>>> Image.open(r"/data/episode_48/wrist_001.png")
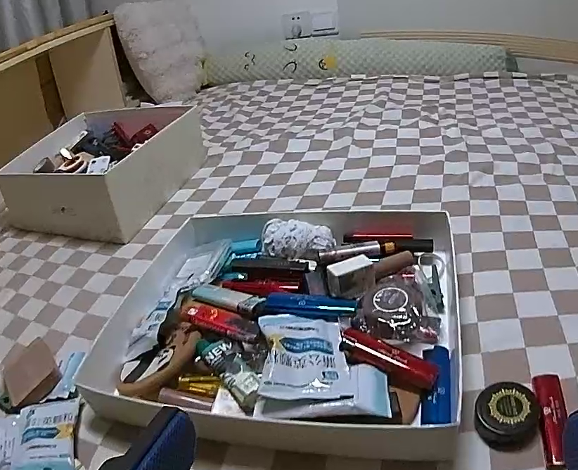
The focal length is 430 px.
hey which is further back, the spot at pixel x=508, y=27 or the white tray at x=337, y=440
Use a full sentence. In this photo, of the spot at pixel x=508, y=27 and the white tray at x=337, y=440, the more distant one is the spot at pixel x=508, y=27.
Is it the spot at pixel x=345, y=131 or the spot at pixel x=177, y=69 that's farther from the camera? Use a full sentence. Of the spot at pixel x=345, y=131 and the spot at pixel x=177, y=69, the one farther from the camera is the spot at pixel x=177, y=69.
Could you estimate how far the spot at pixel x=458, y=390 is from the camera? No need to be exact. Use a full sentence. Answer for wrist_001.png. Judging by eye, the spot at pixel x=458, y=390 is 252 mm from the camera.
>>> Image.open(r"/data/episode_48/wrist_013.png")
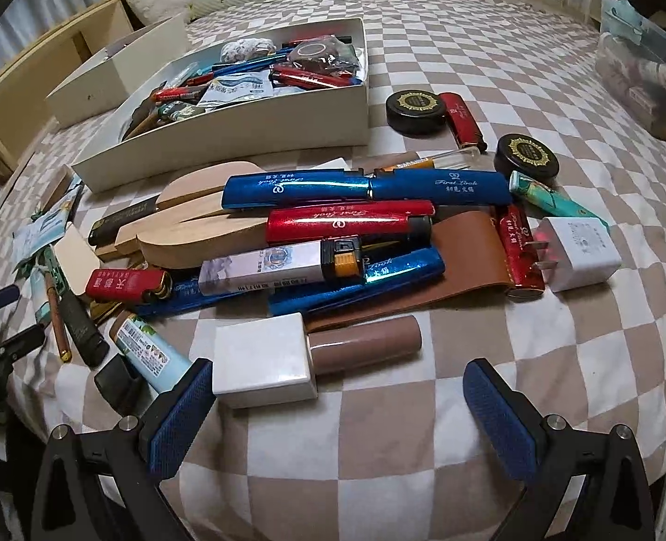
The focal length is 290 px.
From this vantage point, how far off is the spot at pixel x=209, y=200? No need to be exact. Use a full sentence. The estimated depth of the spot at pixel x=209, y=200 from the camera is 162 mm.
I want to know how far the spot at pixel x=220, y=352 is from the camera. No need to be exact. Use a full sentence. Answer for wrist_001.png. Judging by eye, the spot at pixel x=220, y=352 is 339 mm from the camera.
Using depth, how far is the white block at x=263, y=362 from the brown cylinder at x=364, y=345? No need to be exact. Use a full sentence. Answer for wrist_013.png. The 3D distance between the white block at x=263, y=362 and the brown cylinder at x=364, y=345 comes to 39 mm.
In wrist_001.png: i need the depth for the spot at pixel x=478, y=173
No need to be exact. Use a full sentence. The spot at pixel x=478, y=173 appears at a camera distance of 591 mm.
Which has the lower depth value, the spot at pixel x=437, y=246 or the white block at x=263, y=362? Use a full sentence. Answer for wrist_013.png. In the depth comparison of the spot at pixel x=437, y=246 and the white block at x=263, y=362, the closer one is the white block at x=263, y=362.
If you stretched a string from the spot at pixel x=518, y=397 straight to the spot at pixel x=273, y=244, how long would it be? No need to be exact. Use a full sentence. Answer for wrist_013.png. The 3D distance between the spot at pixel x=518, y=397 and the spot at pixel x=273, y=244 comes to 121 mm.
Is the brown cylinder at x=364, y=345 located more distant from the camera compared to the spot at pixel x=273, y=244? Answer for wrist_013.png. No
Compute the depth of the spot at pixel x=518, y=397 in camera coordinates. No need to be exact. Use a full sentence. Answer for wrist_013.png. Seen from the camera, the spot at pixel x=518, y=397 lies at a depth of 73 mm.
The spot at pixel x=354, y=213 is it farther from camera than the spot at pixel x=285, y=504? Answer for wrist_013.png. Yes
